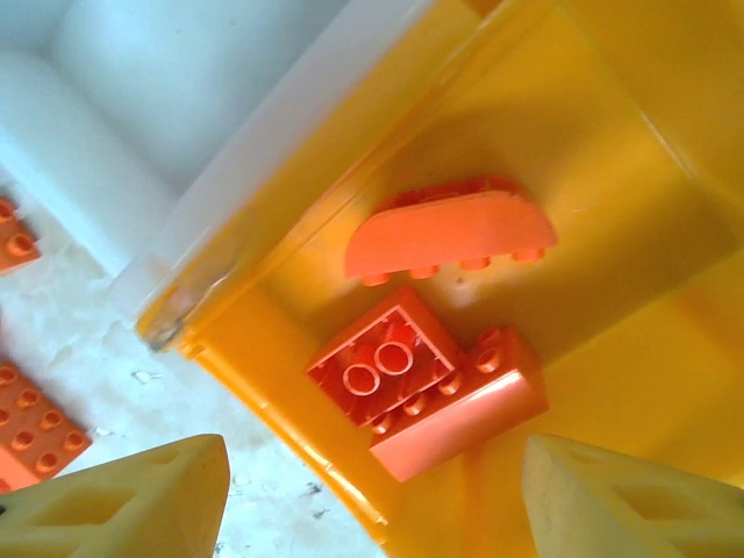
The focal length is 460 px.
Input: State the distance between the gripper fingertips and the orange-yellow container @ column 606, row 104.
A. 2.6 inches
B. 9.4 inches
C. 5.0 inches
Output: C. 5.0 inches
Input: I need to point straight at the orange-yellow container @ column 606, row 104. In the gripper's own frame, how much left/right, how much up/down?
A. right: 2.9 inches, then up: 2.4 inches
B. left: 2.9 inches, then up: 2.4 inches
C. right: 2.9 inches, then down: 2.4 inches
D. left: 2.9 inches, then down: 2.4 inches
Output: A. right: 2.9 inches, then up: 2.4 inches
